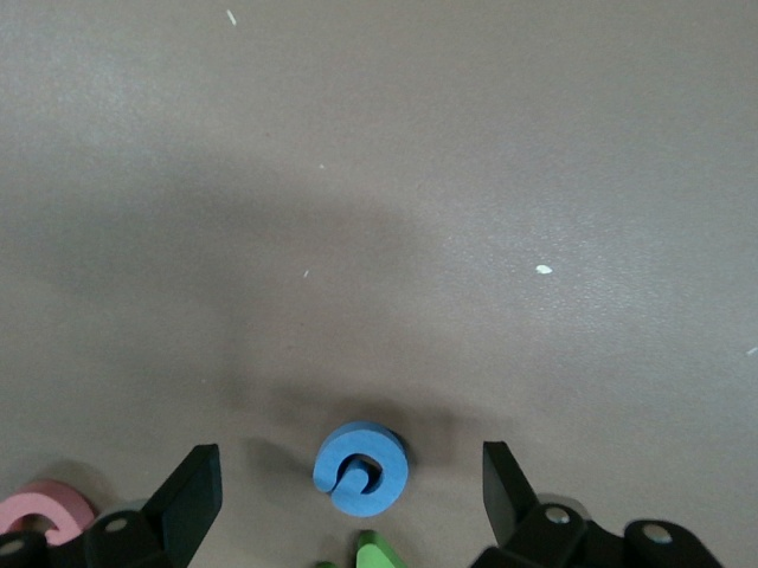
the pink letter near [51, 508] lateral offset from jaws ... Left by 0.102 m.
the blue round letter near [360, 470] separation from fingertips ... 0.009 m.
